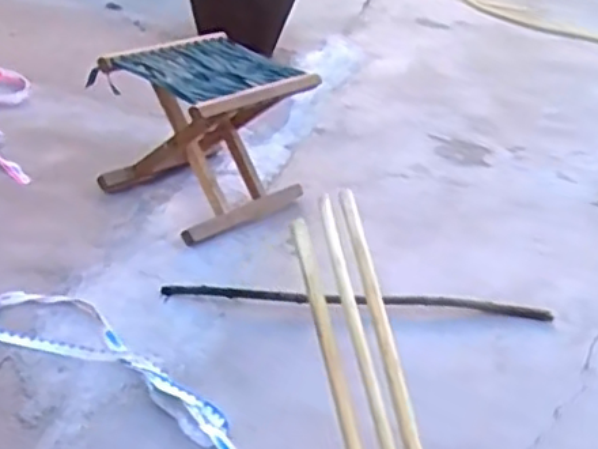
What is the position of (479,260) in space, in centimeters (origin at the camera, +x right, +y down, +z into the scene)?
(33.1, 6.6, 143.0)

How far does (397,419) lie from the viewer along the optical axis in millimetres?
399

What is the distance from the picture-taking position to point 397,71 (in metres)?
2.174

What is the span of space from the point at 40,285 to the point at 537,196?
1024 mm

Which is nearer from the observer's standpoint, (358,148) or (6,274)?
(6,274)

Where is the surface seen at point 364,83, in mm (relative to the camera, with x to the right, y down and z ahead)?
(175, -373, 2062)

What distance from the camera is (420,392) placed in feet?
3.731

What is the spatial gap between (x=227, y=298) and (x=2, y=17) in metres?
1.219

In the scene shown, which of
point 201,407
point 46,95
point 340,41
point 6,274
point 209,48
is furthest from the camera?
point 340,41

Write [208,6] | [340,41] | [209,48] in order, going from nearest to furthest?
[209,48]
[208,6]
[340,41]

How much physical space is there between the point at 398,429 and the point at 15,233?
1.051 meters

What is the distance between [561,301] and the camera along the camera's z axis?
1.337m

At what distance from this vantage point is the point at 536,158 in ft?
5.932

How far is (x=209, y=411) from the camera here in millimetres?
1039

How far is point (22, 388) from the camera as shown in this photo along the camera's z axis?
104.0 cm

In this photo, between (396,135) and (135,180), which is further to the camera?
(396,135)

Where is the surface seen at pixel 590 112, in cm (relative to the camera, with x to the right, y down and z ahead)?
(77.4, -29.8, 206.6)

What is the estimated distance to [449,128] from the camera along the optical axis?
1.884 meters

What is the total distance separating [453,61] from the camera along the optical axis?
7.541ft

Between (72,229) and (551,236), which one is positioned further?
(551,236)

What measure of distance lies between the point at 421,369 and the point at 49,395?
53.6cm

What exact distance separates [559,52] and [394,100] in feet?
2.631

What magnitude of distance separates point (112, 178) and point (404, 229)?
56.4cm
